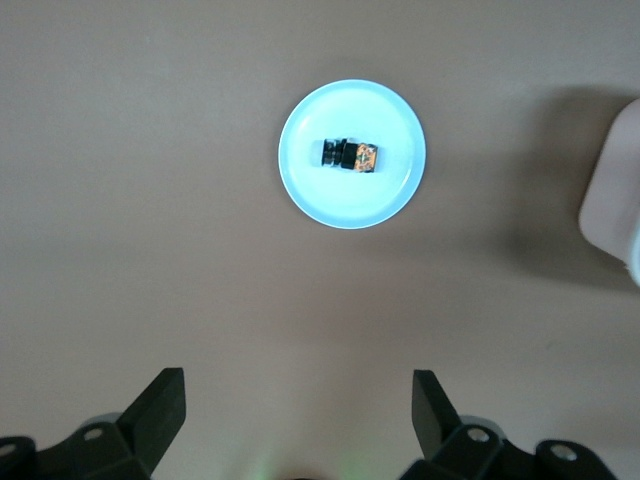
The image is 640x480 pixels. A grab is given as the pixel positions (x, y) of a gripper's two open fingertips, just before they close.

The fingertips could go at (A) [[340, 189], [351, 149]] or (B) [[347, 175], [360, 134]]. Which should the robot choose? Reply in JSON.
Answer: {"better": "B", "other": "finger_hits_object"}

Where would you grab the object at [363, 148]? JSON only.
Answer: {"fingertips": [[344, 175], [352, 131]]}

